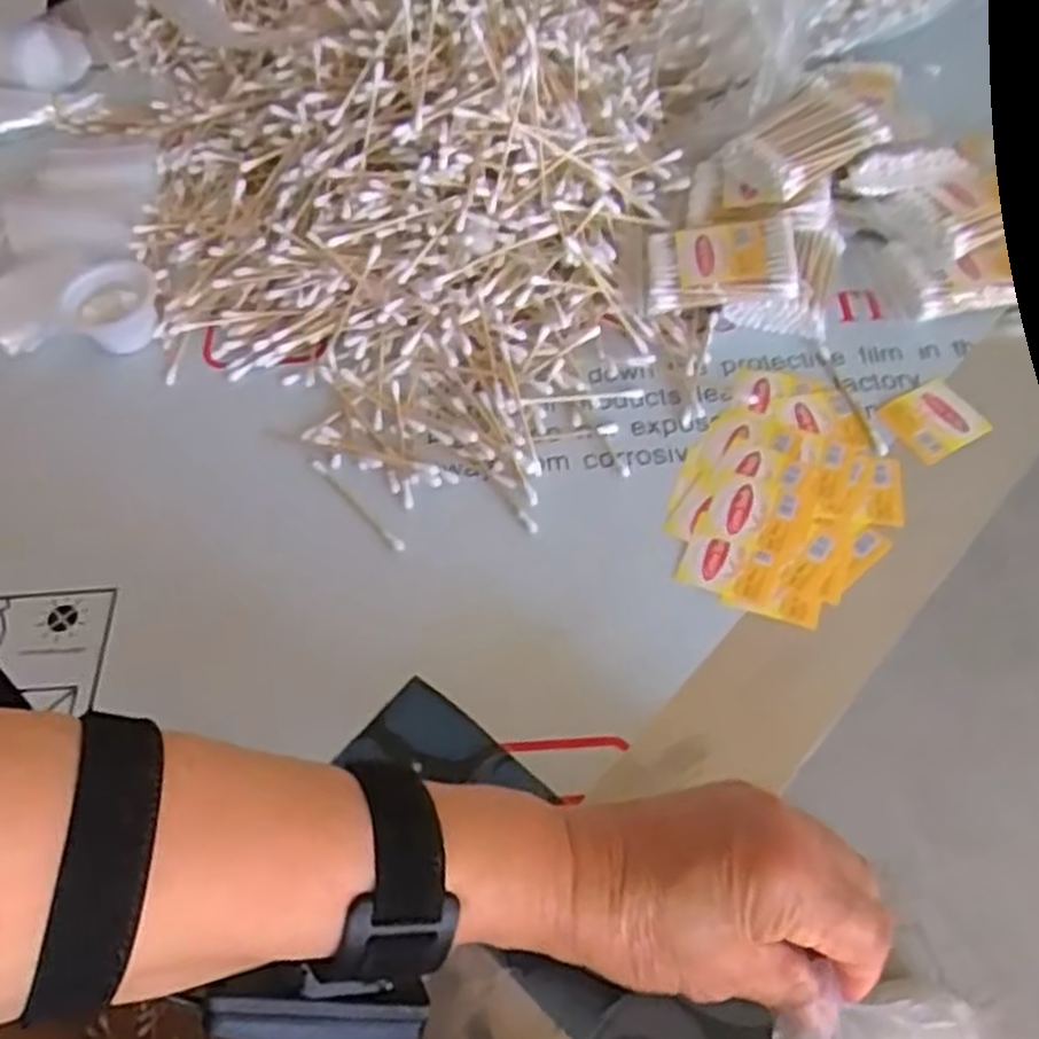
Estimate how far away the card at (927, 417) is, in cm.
45.5
